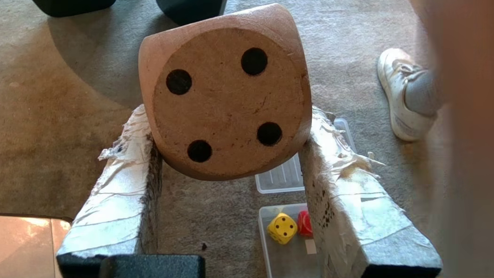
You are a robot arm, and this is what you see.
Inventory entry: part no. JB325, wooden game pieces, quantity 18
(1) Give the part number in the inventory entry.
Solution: JB325
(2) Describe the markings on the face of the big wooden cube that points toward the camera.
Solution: It has four dark round pips, arranged in a square.
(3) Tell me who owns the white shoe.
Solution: Can't tell from the photo.
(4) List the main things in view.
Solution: A large wooden die between two wrapped gripper fingers, a clear plastic container with a yellow die and a red object in it, a white shoe and dark objects at the top edge, all over a greyish-brown floor.
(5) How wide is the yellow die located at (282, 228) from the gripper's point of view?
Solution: 54 millimeters
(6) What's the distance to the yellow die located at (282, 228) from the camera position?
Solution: 674 millimeters
